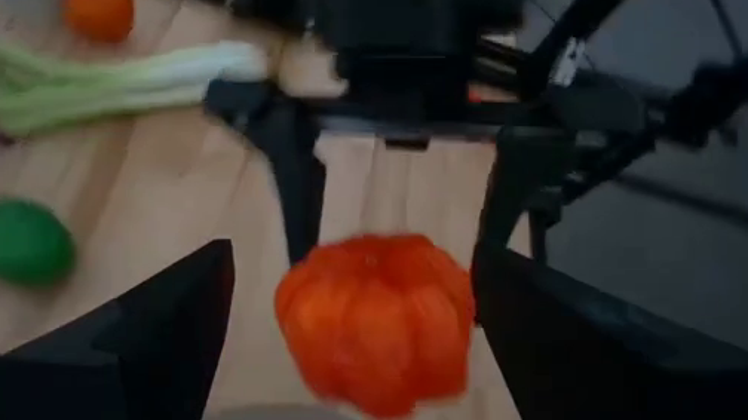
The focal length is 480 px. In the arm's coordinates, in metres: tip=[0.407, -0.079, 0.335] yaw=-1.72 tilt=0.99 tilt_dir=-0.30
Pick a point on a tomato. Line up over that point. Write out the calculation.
Tomato: at (376, 321)
Going straight down, the gripper lands at: (297, 362)
Error right in the picture ~ 0.024 m
Error up in the picture ~ 0.011 m
Picture right, in the arm's axes = (cos(yaw), sin(yaw)) = (cos(-1.72), sin(-1.72)) = (-0.149, -0.989)
Picture up, in the arm's axes = (-sin(yaw), cos(yaw)) = (0.989, -0.149)
Move = error right * picture right + error up * picture up = 0.024 * (-0.149, -0.989) + 0.011 * (0.989, -0.149) = (0.007, -0.025) m
Goal = tip + move = (0.407, -0.079) + (0.007, -0.025) = (0.414, -0.104) m
Distance to move = sqrt(0.007**2 + (-0.025)**2) = 0.026 m
Lined up to begin with (within 0.02 m)? 0.026 >= 0.02, so no
